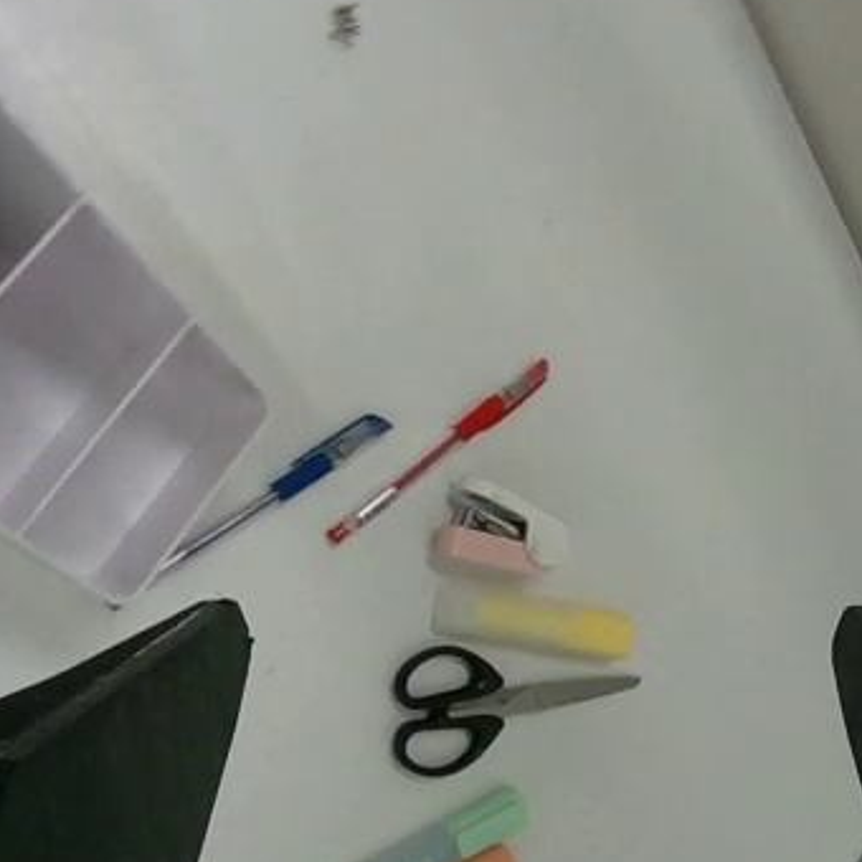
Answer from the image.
how far do I still have to push forward to be even with the blue pen
Give it in cm. Answer in JSON. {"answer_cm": 23.5}
If you want to line up with the blue pen, is it a left or a right move? Answer in JSON. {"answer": "left"}
From the tips of the fingers, how far forward along the approach axis is the white organizer seen at (x=54, y=394) (cm)? Answer in JSON. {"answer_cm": 20.3}
